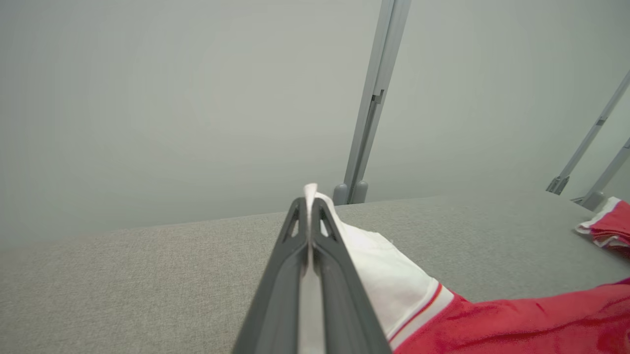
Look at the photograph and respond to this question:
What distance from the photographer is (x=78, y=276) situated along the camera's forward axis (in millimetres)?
233

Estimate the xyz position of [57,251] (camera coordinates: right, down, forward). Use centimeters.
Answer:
(-29.3, 7.4, 25.7)

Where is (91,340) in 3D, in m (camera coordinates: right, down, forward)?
(-0.181, 0.124, 0.182)

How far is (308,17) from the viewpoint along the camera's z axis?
473 mm

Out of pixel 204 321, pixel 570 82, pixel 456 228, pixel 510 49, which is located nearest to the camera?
pixel 204 321

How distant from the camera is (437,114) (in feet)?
2.315

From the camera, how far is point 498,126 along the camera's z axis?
2.656 ft

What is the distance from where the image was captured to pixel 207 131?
0.520m

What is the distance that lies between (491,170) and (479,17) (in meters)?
0.566

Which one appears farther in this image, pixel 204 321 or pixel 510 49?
pixel 510 49

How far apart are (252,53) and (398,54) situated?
0.348 metres

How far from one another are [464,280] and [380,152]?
47.9cm

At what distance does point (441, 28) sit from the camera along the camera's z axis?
0.574m

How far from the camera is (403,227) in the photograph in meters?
0.372

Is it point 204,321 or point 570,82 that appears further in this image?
point 570,82

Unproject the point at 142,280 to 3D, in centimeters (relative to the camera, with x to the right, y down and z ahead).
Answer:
(-17.6, 9.5, 23.8)

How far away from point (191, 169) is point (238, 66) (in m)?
0.250

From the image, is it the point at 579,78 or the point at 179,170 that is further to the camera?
the point at 579,78

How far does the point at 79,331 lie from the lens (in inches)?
7.32

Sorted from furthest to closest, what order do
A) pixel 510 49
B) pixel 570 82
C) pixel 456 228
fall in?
pixel 570 82 > pixel 510 49 > pixel 456 228

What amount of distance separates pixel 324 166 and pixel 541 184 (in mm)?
1105

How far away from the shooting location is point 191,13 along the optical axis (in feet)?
1.339

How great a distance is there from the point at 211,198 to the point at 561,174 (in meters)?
1.472
